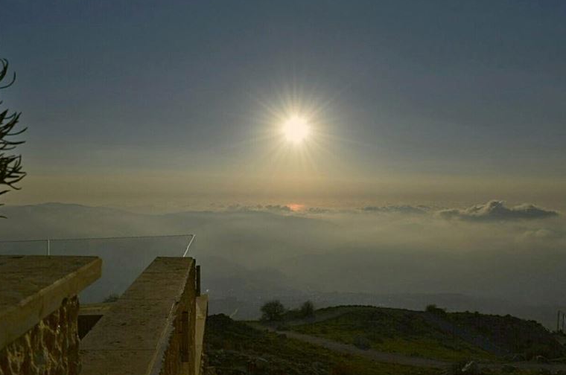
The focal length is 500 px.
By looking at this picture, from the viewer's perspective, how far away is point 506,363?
2655cm

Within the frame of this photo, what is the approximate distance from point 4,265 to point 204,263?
9354 mm

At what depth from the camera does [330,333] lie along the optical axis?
107 ft

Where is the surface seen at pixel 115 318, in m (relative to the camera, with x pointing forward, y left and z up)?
(4.81, 1.62, -1.27)

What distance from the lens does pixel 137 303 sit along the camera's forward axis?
5319 mm

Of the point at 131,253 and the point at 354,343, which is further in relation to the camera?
the point at 354,343

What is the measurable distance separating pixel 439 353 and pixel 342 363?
10034 millimetres

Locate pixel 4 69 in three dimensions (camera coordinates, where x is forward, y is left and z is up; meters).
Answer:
(2.13, 1.19, 0.50)

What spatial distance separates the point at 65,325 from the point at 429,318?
1577 inches

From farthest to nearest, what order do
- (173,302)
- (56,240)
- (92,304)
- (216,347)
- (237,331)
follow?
(237,331) → (216,347) → (56,240) → (92,304) → (173,302)

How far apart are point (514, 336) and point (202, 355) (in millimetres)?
33999

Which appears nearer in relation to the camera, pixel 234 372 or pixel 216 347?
pixel 234 372

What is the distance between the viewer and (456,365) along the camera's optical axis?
21400 mm

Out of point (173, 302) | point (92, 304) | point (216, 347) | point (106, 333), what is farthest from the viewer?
point (216, 347)

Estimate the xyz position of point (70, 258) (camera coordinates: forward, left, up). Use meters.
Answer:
(2.57, 1.10, -0.37)

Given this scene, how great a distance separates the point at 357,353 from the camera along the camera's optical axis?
87.6 feet

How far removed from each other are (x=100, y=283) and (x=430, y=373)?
19.0 meters

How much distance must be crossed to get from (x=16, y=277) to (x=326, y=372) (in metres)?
19.1

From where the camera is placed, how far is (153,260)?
7864 millimetres

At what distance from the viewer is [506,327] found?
126 feet

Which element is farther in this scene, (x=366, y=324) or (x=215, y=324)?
(x=366, y=324)

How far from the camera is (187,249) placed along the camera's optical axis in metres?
9.06

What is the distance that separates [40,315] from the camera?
6.42 feet
